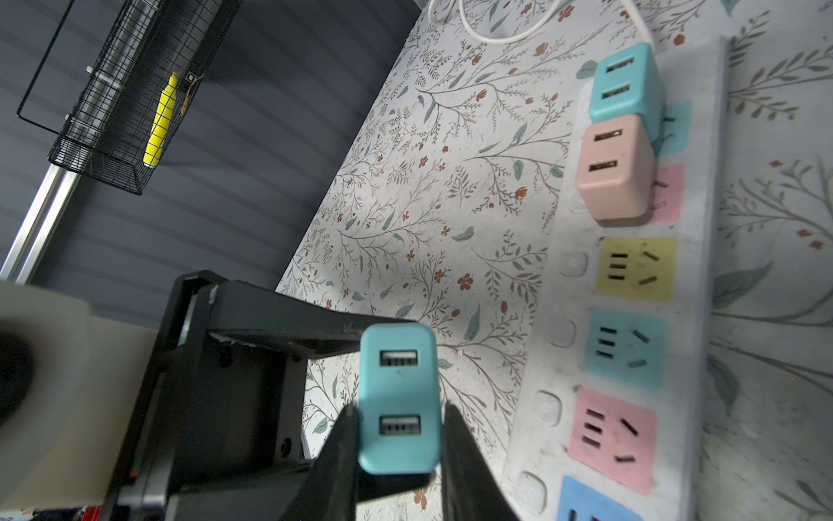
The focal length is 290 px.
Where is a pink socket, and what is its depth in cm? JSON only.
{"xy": [613, 433], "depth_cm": 14.4}
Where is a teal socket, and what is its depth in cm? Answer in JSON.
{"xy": [624, 350], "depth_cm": 15.3}
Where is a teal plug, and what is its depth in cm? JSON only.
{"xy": [399, 387], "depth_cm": 8.9}
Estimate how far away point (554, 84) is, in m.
0.290
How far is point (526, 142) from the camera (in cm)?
29.0
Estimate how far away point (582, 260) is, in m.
0.182
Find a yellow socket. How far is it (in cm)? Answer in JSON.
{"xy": [636, 268], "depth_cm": 16.2}
